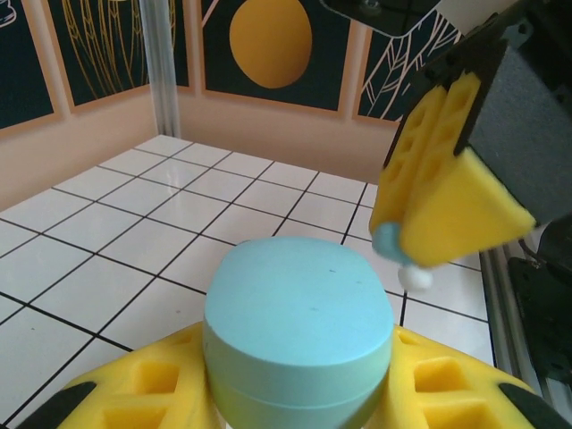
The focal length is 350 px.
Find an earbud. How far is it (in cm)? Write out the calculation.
Position in the image: (390, 244)
Endpoints: (379, 225), (421, 290)
Apparent size = √((421 - 379)² + (290 - 225)²) = 77 px
Real size ≈ 2.7 cm
Depth = focal length × real size / apparent size = 350 × 2.7 / 77 = 12.3 cm
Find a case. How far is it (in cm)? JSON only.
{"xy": [300, 326], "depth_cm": 6.2}
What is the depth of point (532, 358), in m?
0.381
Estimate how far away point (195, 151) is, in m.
0.771
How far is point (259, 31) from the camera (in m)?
0.702
